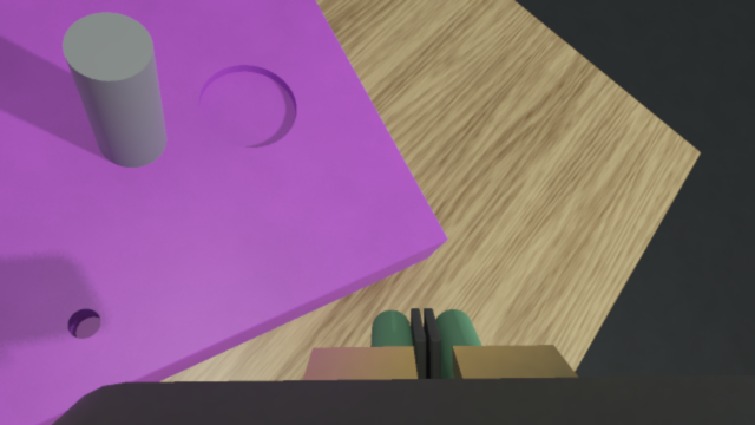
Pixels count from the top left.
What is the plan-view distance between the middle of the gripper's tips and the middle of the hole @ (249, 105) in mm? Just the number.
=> 141
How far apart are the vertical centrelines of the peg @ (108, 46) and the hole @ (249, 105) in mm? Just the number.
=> 55
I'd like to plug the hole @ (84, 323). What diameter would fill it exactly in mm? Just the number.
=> 12
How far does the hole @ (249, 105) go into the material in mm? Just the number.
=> 6
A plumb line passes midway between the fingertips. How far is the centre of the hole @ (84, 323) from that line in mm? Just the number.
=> 106
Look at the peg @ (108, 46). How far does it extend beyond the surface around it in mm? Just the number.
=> 66
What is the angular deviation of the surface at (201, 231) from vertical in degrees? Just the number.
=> 90
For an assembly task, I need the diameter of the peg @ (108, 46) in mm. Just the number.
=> 29
